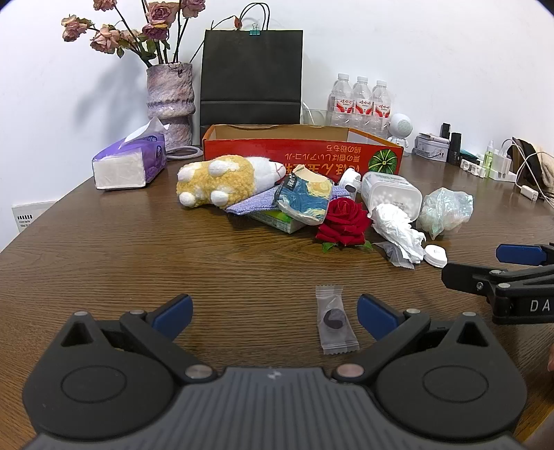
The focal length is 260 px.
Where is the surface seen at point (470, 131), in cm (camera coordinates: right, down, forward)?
(77.3, -40.5, 75.5)

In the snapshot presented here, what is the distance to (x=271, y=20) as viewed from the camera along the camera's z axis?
1.826 ft

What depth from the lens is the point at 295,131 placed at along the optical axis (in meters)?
0.56

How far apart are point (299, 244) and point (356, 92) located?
629 millimetres

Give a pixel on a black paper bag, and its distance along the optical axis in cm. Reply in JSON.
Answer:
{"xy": [251, 76], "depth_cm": 55.3}

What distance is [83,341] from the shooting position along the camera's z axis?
0.07m

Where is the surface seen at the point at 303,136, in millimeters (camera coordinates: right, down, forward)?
(65, -223, 569)

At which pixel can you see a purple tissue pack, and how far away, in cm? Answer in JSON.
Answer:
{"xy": [130, 164], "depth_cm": 35.1}

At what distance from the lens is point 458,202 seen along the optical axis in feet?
0.79

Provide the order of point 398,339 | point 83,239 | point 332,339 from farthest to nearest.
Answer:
point 83,239
point 332,339
point 398,339

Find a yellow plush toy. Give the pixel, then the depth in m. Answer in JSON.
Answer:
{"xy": [222, 180], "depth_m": 0.266}

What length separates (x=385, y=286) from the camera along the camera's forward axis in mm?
193

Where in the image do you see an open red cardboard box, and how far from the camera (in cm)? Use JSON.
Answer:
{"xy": [301, 147], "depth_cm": 36.1}

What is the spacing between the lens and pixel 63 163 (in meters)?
0.67

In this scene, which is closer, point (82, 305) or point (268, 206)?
point (82, 305)

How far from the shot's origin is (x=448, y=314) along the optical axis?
0.16 meters

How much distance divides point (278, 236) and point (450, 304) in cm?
17.2

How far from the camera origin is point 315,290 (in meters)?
0.17

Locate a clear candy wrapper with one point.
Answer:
(334, 318)

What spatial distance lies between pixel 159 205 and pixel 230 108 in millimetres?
378

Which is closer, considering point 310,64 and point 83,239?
point 83,239

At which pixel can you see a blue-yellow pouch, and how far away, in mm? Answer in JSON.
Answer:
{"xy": [305, 199], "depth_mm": 241}

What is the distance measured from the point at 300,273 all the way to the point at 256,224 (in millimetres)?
90
